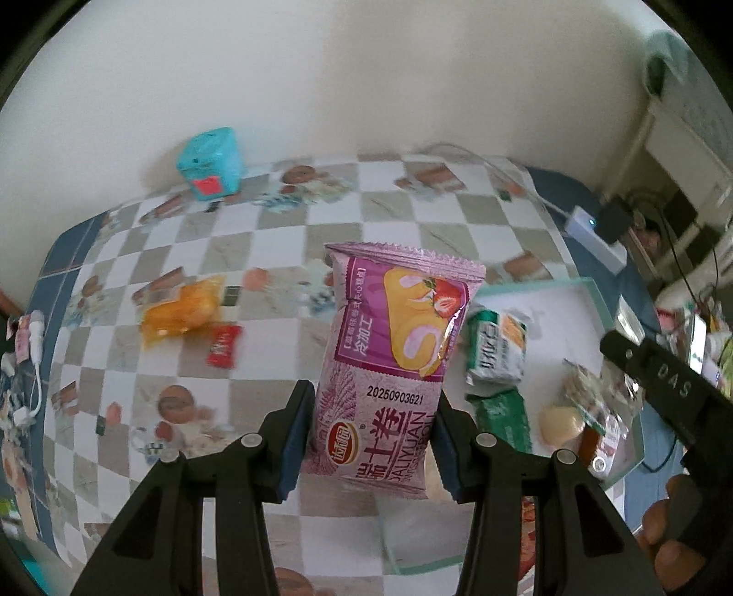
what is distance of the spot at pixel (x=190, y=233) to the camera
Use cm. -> 32.4 centimeters
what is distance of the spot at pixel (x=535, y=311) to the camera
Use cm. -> 26.9 centimeters
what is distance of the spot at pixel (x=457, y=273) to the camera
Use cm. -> 9.8 centimeters
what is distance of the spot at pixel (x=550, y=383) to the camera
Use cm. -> 23.3 centimeters
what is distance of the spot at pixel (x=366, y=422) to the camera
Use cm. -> 9.0 centimeters
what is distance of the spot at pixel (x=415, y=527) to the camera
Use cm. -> 18.0 centimeters
